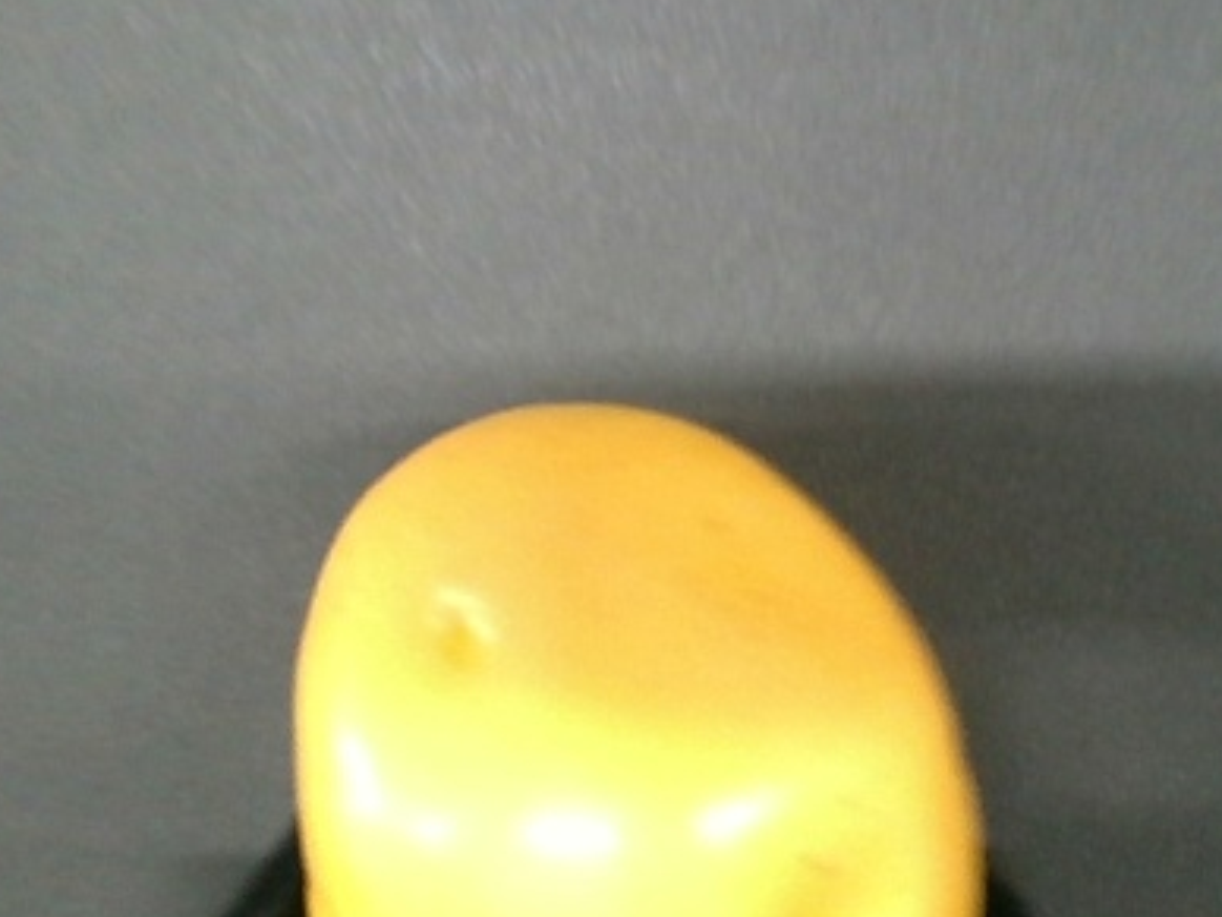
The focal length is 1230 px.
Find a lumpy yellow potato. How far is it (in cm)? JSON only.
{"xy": [640, 814], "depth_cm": 9.6}
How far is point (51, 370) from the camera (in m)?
0.142
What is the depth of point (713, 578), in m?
0.108
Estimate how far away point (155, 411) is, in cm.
14.2
